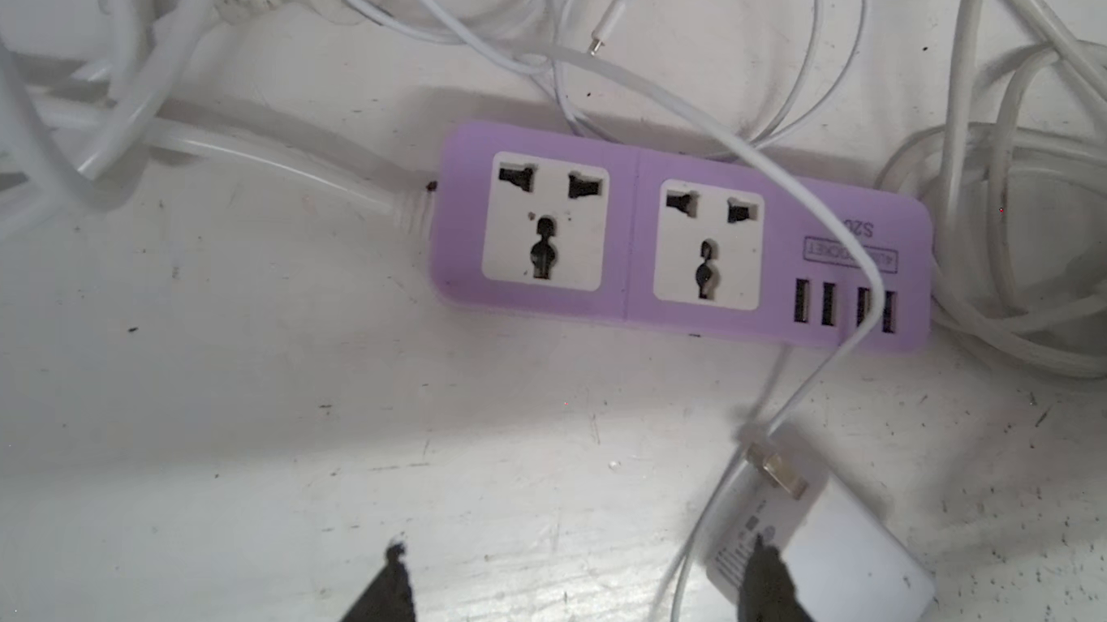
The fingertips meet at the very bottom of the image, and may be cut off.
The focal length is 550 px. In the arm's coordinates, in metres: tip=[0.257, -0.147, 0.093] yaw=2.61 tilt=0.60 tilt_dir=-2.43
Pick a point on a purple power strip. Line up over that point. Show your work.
Purple power strip: pixel (679, 238)
Going straight down, the gripper lands at: (510, 471)
Gap right in the picture ≈ 0.047 m
Gap up in the picture ≈ 0.067 m
Picture right, in the arm's axes = (cos(yaw), sin(yaw)) = (cos(2.61), sin(2.61)) = (-0.862, 0.507)
Picture up, in the arm's axes = (-sin(yaw), cos(yaw)) = (-0.507, -0.862)
Move = gap right × picture right + gap up × picture up = 0.047 × (-0.862, 0.507) + 0.067 × (-0.507, -0.862) = (-0.074, -0.034) m
Goal = tip + move = (0.257, -0.147) + (-0.074, -0.034) = (0.183, -0.181) m
Distance to move = √((-0.074)² + (-0.034)²) = 0.081 m
Already lined up (within 0.02 m)? 0.081 ≥ 0.02, so no
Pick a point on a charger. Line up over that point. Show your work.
Charger: pixel (849, 584)
Going straight down, the gripper lands at: (510, 471)
Gap right in the picture ≈ 0.101 m
Gap up in the picture ≈ -0.031 m
Picture right, in the arm's axes = (cos(yaw), sin(yaw)) = (cos(2.61), sin(2.61)) = (-0.862, 0.507)
Picture up, in the arm's axes = (-sin(yaw), cos(yaw)) = (-0.507, -0.862)
Move = gap right × picture right + gap up × picture up = 0.101 × (-0.862, 0.507) + (-0.031) × (-0.507, -0.862) = (-0.071, 0.078) m
Goal = tip + move = (0.257, -0.147) + (-0.071, 0.078) = (0.186, -0.069) m
Distance to move = √((-0.071)² + 0.078²) = 0.105 m
Already lined up (within 0.02 m)? 0.105 ≥ 0.02, so no
